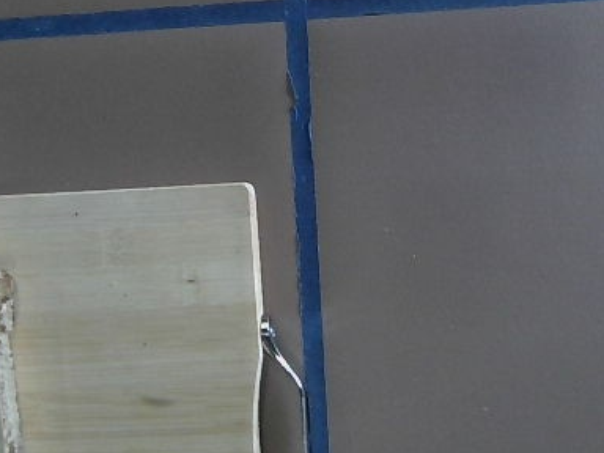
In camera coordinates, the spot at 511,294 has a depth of 34 cm.
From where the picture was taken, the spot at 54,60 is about 35 cm away.
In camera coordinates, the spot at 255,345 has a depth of 33 cm.
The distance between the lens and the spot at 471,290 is 34 cm.
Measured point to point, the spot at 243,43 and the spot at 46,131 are 10 cm apart.
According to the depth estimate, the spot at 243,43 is 34 cm from the camera.
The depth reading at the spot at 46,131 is 35 cm.
